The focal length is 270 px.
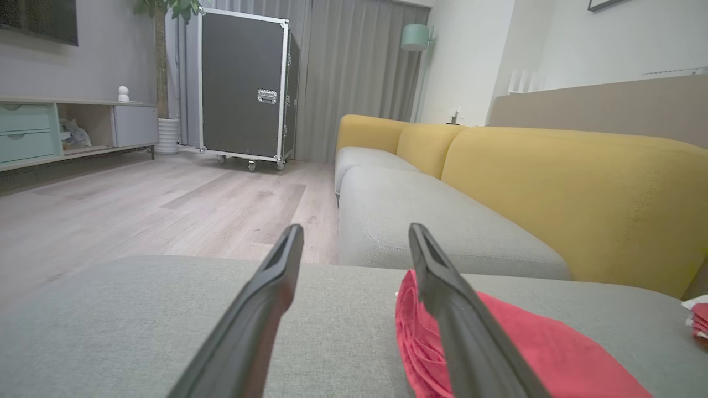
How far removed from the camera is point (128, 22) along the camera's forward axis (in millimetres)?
2310

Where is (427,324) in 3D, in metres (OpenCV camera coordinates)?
(0.064, 0.099, 0.234)

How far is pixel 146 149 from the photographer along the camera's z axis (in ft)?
8.86

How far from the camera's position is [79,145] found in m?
1.84

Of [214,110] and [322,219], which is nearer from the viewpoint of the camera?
[322,219]

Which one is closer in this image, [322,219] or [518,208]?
[518,208]

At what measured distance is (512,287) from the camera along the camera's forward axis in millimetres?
432

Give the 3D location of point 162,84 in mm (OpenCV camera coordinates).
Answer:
(-1898, -1261, 2610)

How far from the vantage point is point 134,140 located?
2156mm

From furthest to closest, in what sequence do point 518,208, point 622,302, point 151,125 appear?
point 151,125
point 518,208
point 622,302

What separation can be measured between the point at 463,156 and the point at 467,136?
0.400 ft

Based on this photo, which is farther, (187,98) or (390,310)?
(187,98)

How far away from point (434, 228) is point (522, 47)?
1669 mm

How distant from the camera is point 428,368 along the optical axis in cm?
20.4

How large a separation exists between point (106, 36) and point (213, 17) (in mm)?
930

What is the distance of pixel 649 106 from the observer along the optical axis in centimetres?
83.7

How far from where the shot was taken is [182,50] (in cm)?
306.0

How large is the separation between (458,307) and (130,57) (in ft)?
11.40

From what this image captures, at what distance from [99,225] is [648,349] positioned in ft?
5.68

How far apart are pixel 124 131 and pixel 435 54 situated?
3.01 metres

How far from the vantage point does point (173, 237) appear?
1174mm

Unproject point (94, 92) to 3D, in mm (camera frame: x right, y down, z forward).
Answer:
(-2103, -963, 2084)

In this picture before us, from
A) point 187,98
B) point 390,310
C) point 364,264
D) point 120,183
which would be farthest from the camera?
point 187,98
